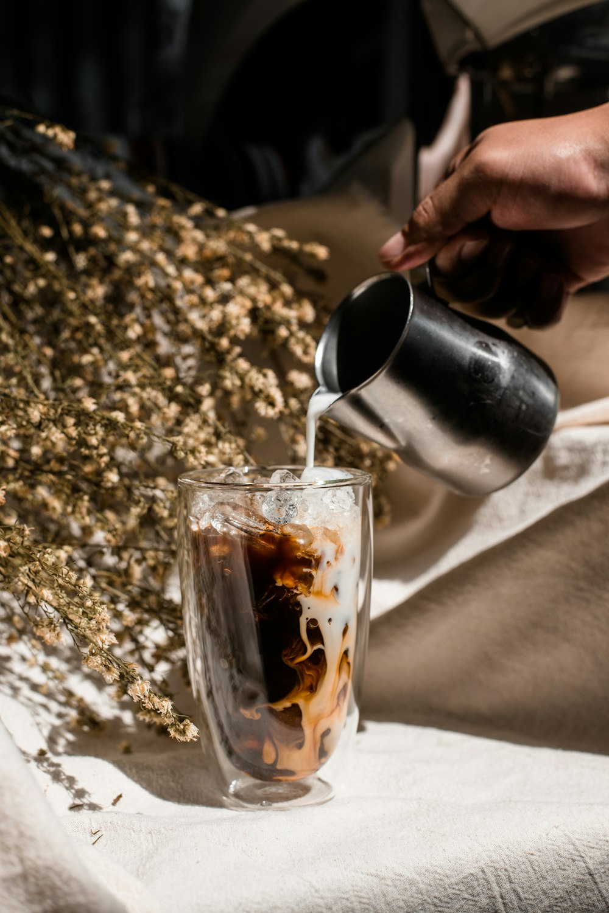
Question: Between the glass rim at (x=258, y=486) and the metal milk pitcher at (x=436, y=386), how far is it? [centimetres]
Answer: about 9.0 centimetres

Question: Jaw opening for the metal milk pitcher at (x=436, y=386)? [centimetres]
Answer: about 6.6 centimetres

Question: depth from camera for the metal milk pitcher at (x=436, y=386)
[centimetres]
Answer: about 52.7 centimetres

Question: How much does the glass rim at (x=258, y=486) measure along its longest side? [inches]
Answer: about 3.0 inches

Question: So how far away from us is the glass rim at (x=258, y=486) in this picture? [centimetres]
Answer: about 49.1 centimetres

